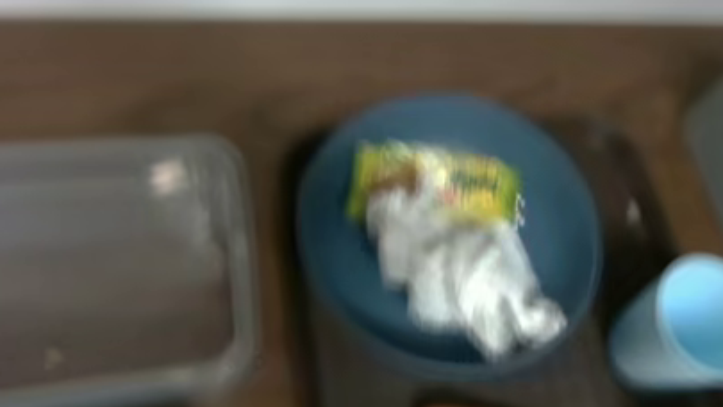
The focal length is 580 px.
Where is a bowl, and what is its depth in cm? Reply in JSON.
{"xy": [461, 122], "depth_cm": 42.9}
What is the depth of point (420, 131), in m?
0.426
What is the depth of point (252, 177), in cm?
42.0
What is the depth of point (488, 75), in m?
0.503
